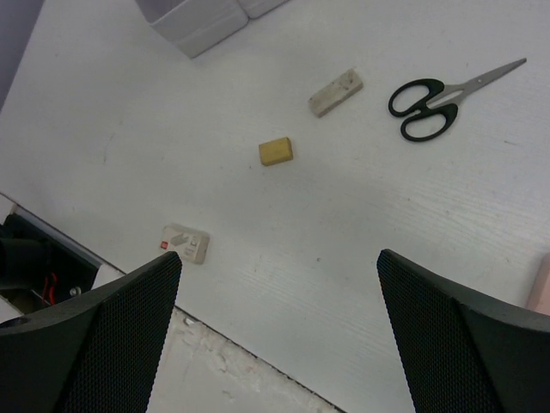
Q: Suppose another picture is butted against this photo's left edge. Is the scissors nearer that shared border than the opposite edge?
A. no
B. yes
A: A.
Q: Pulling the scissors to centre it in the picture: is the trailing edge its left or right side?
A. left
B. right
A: B.
